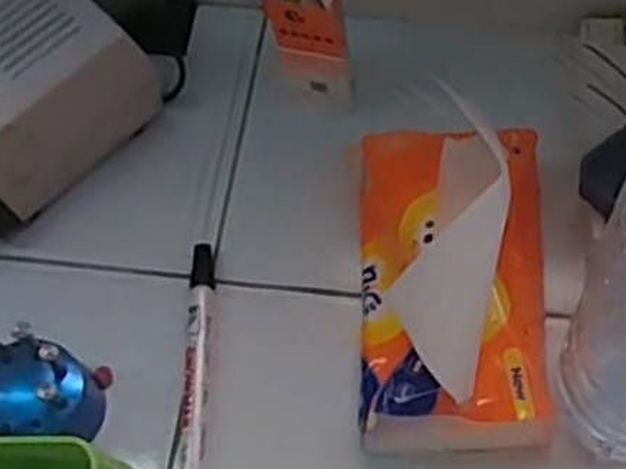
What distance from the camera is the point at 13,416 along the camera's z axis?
19.64 inches

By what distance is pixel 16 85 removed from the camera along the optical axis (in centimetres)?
52.9

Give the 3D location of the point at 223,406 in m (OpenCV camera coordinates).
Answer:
(-0.047, 0.096, 0.517)

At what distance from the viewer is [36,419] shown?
1.630 feet

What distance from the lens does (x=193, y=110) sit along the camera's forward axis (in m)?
0.605

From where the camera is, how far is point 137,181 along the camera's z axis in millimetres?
588

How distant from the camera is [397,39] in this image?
0.611 m

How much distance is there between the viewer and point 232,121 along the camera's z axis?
23.55 inches

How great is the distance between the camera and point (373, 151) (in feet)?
1.696

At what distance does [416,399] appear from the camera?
0.447 meters
